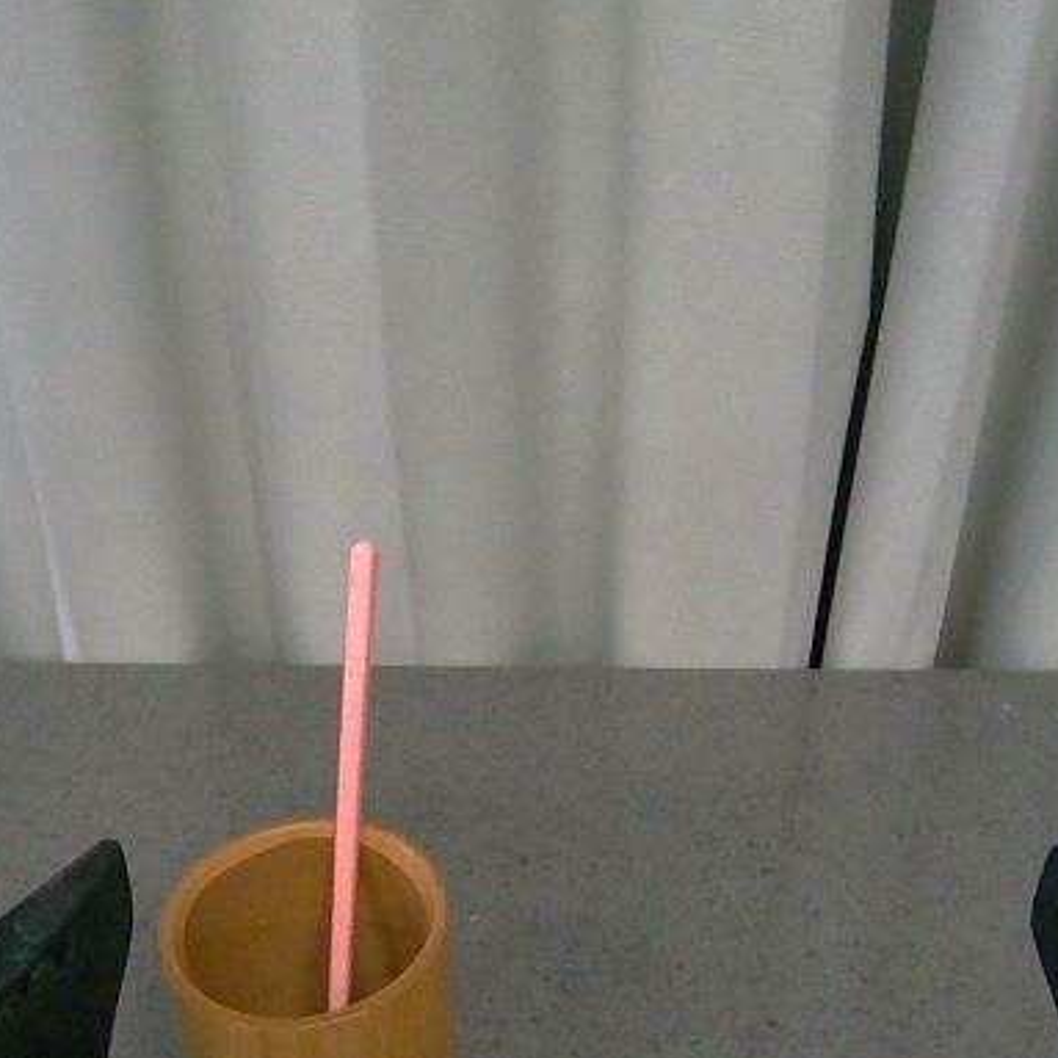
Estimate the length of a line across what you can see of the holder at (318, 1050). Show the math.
True span ~ 7.1 cm
Edges: (192, 1057), (454, 1043)
Apparent span = sqrt((454 - 192)**2 + (1057 - 1043)**2) = 262 px
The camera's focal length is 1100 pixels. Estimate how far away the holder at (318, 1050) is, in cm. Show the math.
Depth = focal length * true span / apparent span = 1100 * 7.1 / 262 = 29.8 cm
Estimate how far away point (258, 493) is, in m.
0.648
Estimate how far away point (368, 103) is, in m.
0.492
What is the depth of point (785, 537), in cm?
61.2
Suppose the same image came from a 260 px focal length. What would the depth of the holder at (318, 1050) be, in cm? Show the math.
Depth = focal length * true span / apparent span = 260 * 7.1 / 262 = 7.0 cm
